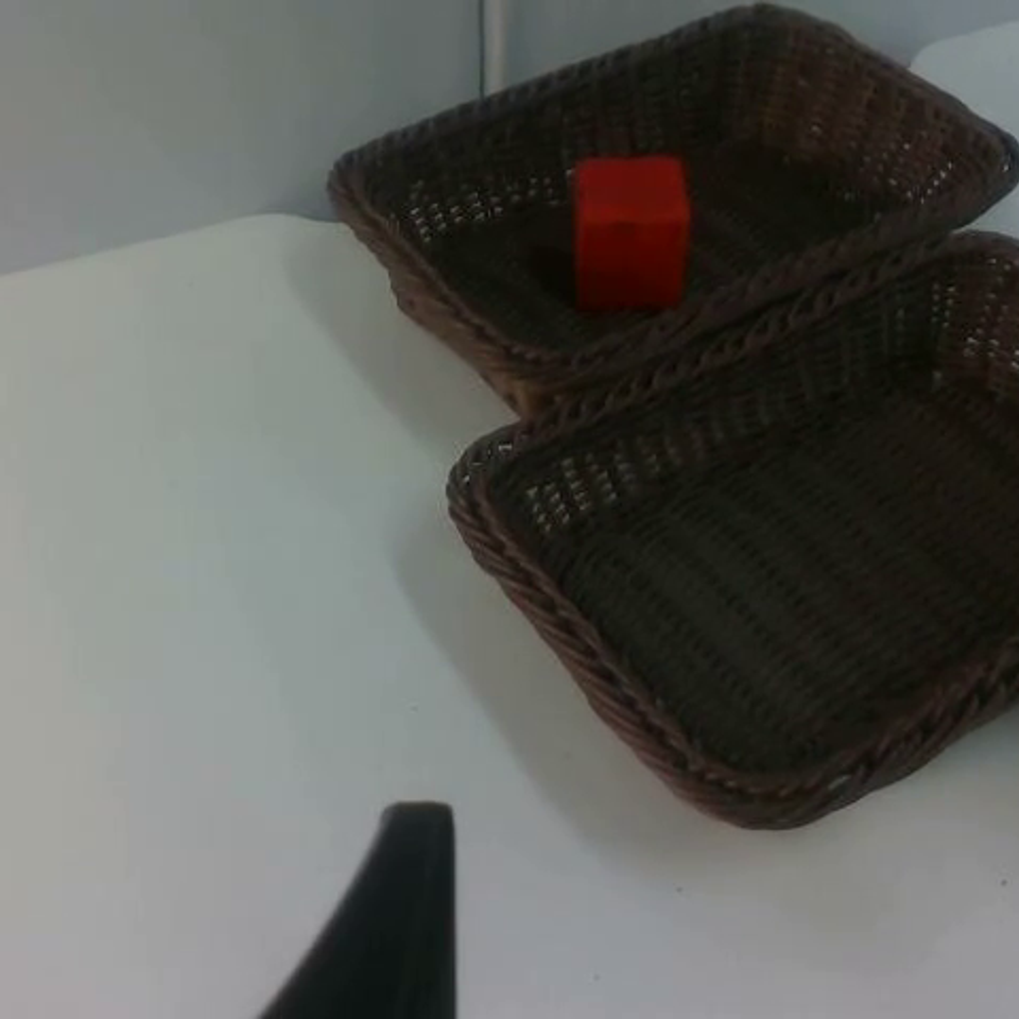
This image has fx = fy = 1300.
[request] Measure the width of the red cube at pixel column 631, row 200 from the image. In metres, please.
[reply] 0.05 metres
